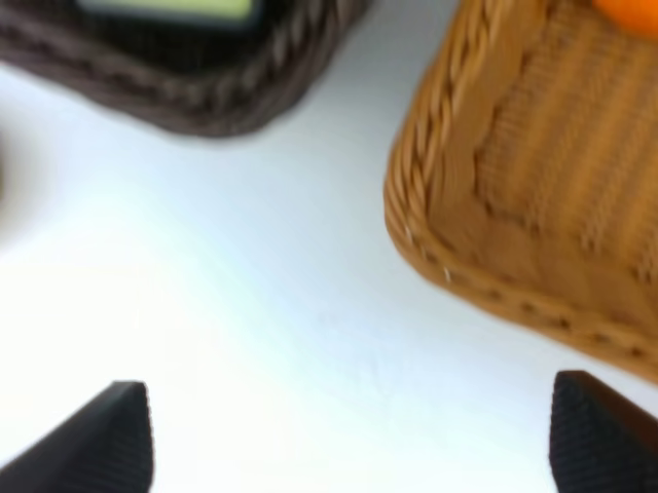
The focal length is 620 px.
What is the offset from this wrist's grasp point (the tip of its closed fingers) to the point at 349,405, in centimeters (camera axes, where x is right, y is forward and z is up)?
(0.5, 14.9, -3.6)

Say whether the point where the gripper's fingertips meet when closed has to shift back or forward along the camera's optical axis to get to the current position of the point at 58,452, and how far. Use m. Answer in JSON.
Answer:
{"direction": "back", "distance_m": 0.029}

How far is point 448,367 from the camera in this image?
10.53 inches

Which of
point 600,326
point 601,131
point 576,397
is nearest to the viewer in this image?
point 576,397

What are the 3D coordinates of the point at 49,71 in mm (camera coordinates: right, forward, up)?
(-66, 149, 43)

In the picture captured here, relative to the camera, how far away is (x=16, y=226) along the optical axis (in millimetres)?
267

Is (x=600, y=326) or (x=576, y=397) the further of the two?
(x=600, y=326)

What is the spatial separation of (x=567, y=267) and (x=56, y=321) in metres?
0.211

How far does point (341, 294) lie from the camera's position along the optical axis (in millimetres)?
268

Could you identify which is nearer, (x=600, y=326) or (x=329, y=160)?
(x=600, y=326)

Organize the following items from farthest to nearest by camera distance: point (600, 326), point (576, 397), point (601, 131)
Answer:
point (601, 131), point (600, 326), point (576, 397)

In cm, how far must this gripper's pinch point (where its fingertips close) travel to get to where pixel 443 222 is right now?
11.2

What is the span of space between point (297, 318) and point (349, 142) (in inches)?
3.14

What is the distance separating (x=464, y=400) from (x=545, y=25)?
156 millimetres

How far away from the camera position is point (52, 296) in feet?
0.879

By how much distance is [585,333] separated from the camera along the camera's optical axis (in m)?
0.203

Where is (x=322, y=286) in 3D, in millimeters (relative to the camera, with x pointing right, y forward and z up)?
(-2, 269, -15)

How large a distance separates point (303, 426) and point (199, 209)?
0.105 metres

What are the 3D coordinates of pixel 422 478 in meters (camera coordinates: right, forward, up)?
(0.041, 0.269, -0.097)

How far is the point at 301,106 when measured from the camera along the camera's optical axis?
267mm

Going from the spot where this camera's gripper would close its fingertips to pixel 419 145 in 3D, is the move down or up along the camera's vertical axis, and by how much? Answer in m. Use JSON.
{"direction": "up", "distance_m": 0.065}

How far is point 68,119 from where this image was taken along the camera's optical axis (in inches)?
10.48

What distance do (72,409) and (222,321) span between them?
74 millimetres

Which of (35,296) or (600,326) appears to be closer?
(600,326)

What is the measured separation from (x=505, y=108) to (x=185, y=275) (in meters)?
0.149

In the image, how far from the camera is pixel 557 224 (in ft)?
0.815

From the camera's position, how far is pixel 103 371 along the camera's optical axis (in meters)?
0.269
